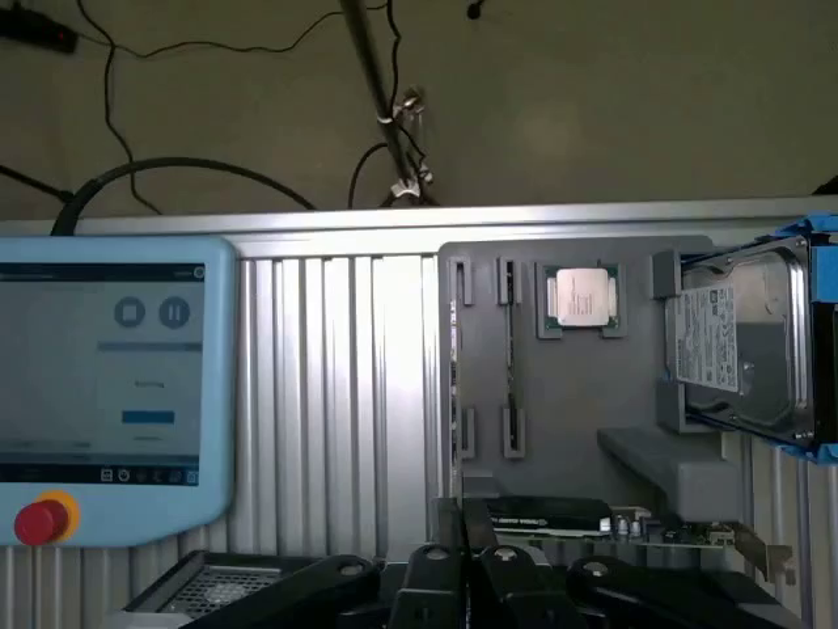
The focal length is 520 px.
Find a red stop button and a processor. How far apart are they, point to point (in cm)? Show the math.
Red stop button: pixel (42, 522), depth ≈ 35.4 cm
Processor: pixel (582, 298), depth ≈ 37.6 cm
Offset across the image ≈ 41.1 cm
Depth offset = 37.6 − 35.4 = 2.2 cm
Total distance = √(offset across the image² + depth offset²) = √(41.1² + 2.2²) = 41.2 cm
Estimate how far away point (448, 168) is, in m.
1.262
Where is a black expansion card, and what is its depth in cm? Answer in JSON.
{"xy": [589, 518], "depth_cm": 31.3}
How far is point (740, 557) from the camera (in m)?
0.385
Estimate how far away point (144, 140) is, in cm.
130.9
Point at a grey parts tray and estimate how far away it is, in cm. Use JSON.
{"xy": [576, 418], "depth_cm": 38.8}
